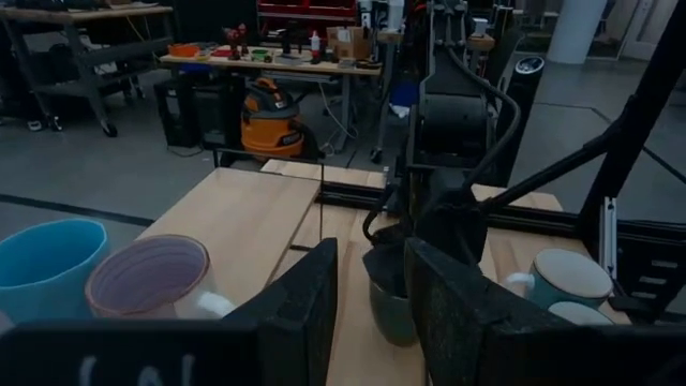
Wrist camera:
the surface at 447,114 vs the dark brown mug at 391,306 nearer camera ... The surface at 447,114.
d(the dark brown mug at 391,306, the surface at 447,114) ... 0.8 ft.
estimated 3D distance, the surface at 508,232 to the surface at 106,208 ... 7.8 ft.
